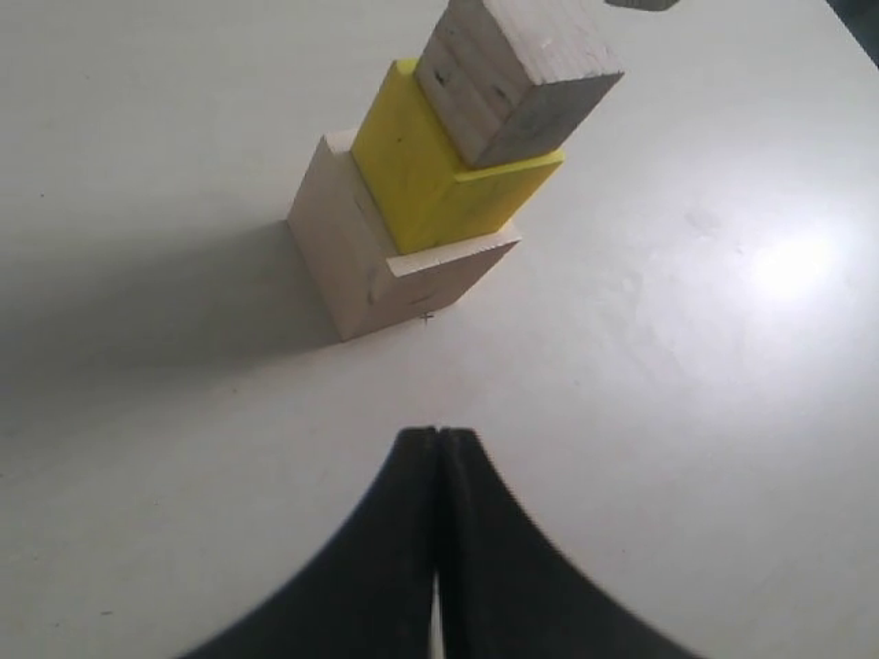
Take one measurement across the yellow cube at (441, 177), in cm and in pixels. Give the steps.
Real size ≈ 8.1 cm
Edge pixels: (361, 126), (507, 218)
Apparent size = √((507 − 361)² + (218 − 126)²) = 173 px
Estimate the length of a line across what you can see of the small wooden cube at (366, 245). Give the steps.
Real size ≈ 10.5 cm
Edge pixels: (294, 202), (457, 300)
Apparent size = √((457 − 294)² + (300 − 202)²) = 190 px
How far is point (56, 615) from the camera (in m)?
0.268
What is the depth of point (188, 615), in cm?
28.7
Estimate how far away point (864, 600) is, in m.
0.446
